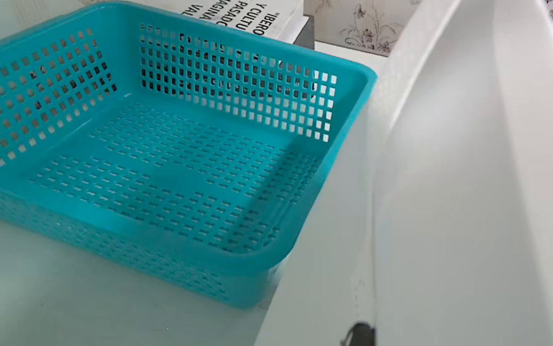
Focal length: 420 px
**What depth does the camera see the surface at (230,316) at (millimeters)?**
Estimated at 371 mm.

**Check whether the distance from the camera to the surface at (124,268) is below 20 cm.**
No.

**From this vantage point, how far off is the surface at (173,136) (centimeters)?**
The surface at (173,136) sits about 52.4 cm away.

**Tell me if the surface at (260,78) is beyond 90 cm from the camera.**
No.

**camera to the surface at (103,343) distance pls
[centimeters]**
About 36.7 cm from the camera.

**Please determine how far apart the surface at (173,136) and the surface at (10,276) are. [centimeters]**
Roughly 18.2 cm.

